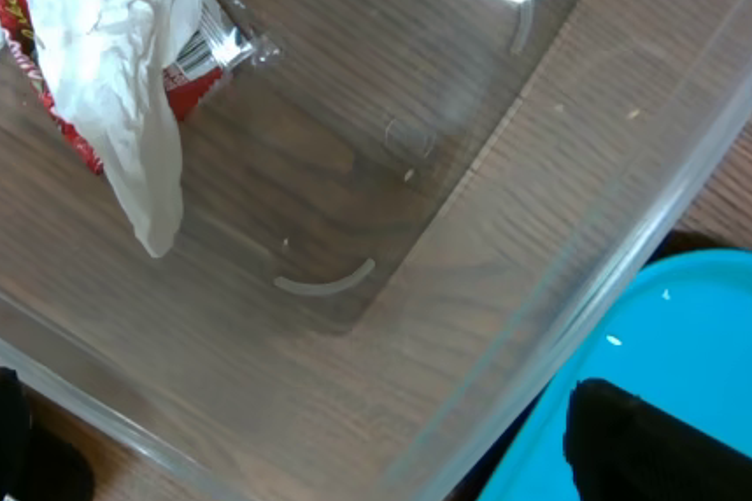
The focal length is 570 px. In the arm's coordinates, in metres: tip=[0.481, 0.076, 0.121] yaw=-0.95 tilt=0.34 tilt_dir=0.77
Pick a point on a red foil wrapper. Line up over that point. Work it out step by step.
Red foil wrapper: at (16, 41)
Where the gripper would land: (314, 248)
Error right in the picture ~ -0.091 m
Error up in the picture ~ 0.072 m
Picture right, in the arm's axes = (cos(yaw), sin(yaw)) = (cos(-0.95), sin(-0.95)) = (0.582, -0.813)
Picture up, in the arm's axes = (-sin(yaw), cos(yaw)) = (0.813, 0.582)
Move = error right * picture right + error up * picture up = -0.091 * (0.582, -0.813) + 0.072 * (0.813, 0.582) = (0.006, 0.116) m
Goal = tip + move = (0.481, 0.076) + (0.006, 0.116) = (0.487, 0.192) m
Distance to move = sqrt(0.006**2 + 0.116**2) = 0.116 m
Lined up already (within 0.02 m)? 0.116 >= 0.02, so no
